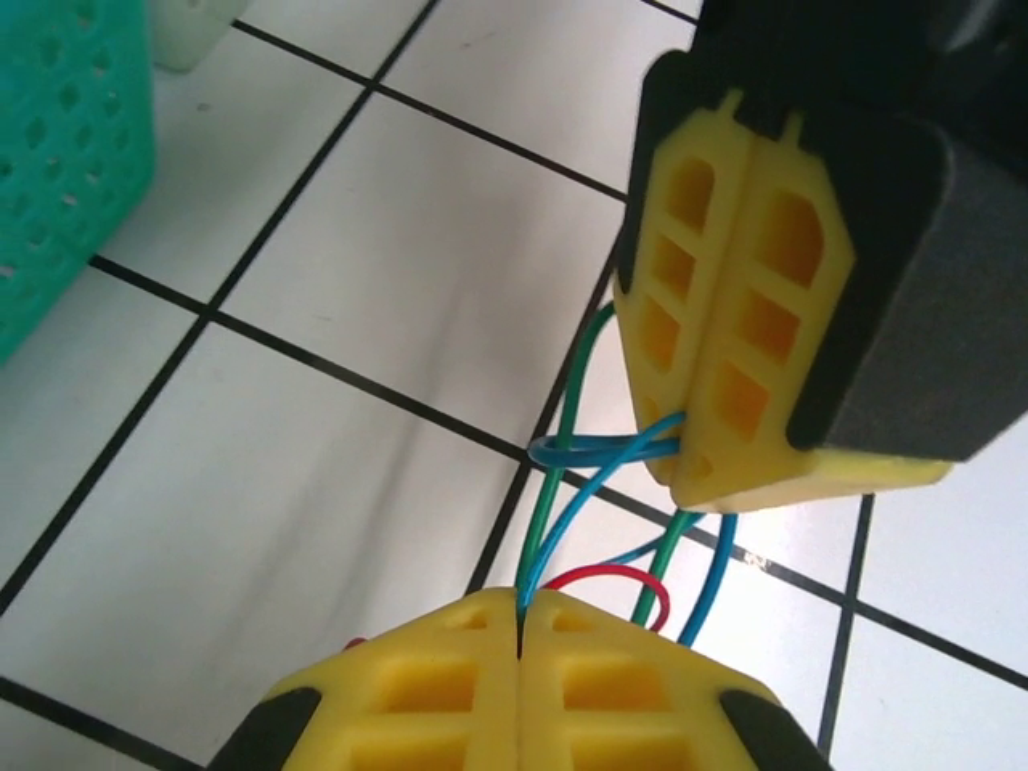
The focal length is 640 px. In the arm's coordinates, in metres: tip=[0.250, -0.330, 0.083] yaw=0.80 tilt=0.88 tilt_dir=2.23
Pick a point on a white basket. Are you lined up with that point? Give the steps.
White basket: at (187, 28)
Spot straight below the gripper: (470, 638)
Error right in the picture: about -0.094 m
Error up in the picture: about 0.170 m
Picture right, in the arm's axes = (cos(yaw), sin(yaw)) = (cos(0.80), sin(0.80)) = (0.697, 0.717)
Picture up, in the arm's axes = (-sin(yaw), cos(yaw)) = (-0.717, 0.697)
Move = error right * picture right + error up * picture up = -0.094 * (0.697, 0.717) + 0.170 * (-0.717, 0.697) = (-0.187, 0.051) m
Goal = tip + move = (0.250, -0.330) + (-0.187, 0.051) = (0.063, -0.279) m
Distance to move = sqrt((-0.187)^2 + 0.051^2) = 0.194 m
Lined up (within 0.02 m)? 0.194 >= 0.02, so no
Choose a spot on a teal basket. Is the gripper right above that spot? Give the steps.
Teal basket: at (76, 92)
Spot straight below the gripper: (470, 638)
Error right in the picture: about -0.091 m
Error up in the picture: about 0.101 m
Picture right, in the arm's axes = (cos(yaw), sin(yaw)) = (cos(0.80), sin(0.80)) = (0.697, 0.717)
Picture up, in the arm's axes = (-sin(yaw), cos(yaw)) = (-0.717, 0.697)
Move = error right * picture right + error up * picture up = -0.091 * (0.697, 0.717) + 0.101 * (-0.717, 0.697) = (-0.136, 0.005) m
Goal = tip + move = (0.250, -0.330) + (-0.136, 0.005) = (0.114, -0.325) m
Distance to move = sqrt((-0.136)^2 + 0.005^2) = 0.136 m
Lined up (within 0.02 m)? 0.136 >= 0.02, so no
